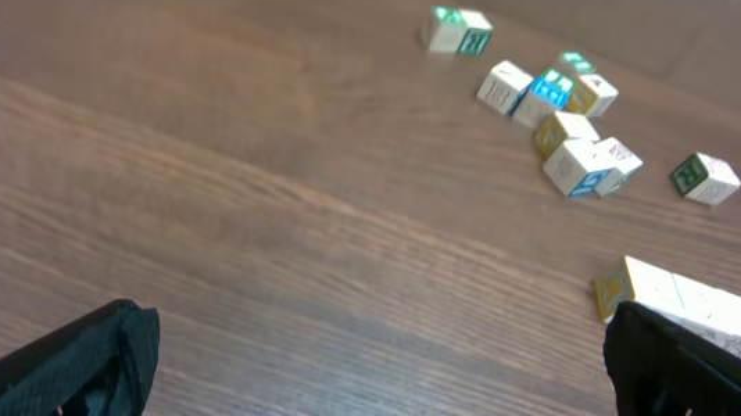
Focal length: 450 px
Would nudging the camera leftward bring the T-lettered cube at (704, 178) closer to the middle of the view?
no
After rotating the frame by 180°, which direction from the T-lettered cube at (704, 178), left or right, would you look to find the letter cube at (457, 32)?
right
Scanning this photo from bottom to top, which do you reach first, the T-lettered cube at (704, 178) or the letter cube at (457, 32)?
the T-lettered cube
